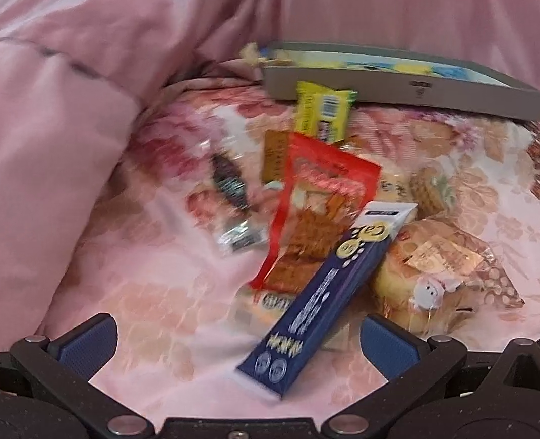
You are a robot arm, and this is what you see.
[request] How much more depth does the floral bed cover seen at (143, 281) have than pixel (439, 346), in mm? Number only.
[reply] 167
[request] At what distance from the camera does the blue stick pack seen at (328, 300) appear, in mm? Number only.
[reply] 221
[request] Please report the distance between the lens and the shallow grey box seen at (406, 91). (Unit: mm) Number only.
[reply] 363
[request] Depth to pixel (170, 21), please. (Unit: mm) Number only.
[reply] 384
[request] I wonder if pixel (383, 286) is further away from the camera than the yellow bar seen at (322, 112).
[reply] No.
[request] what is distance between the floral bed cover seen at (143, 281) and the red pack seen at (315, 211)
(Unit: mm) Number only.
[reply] 136
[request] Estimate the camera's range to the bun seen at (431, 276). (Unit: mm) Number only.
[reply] 214
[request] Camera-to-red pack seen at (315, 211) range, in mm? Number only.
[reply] 279
